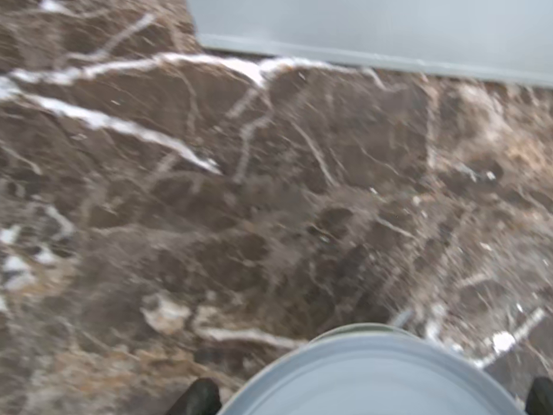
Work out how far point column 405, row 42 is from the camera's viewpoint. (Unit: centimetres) About 16.1 centimetres.
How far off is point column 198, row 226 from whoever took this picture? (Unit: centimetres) About 17.3 centimetres.
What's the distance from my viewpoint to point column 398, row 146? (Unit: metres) About 0.176 metres.
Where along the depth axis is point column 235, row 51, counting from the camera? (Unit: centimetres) About 18.7 centimetres.
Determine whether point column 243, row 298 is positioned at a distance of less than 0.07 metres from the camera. No.
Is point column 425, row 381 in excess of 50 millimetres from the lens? Yes.
